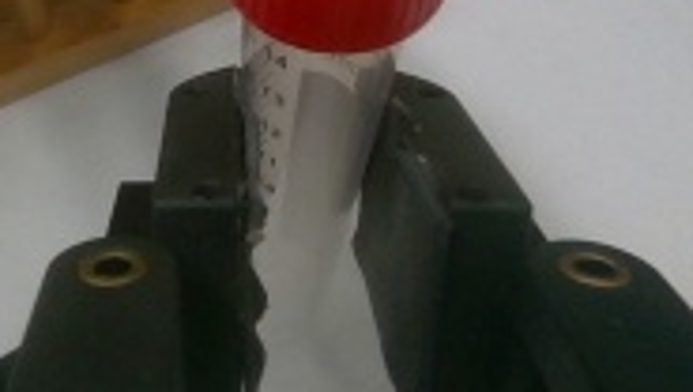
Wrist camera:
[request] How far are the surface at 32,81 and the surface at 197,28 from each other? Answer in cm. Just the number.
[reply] 5.7
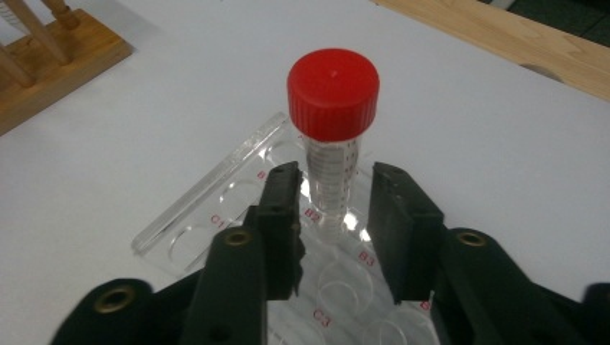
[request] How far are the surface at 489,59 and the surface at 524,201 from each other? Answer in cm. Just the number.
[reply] 12.6
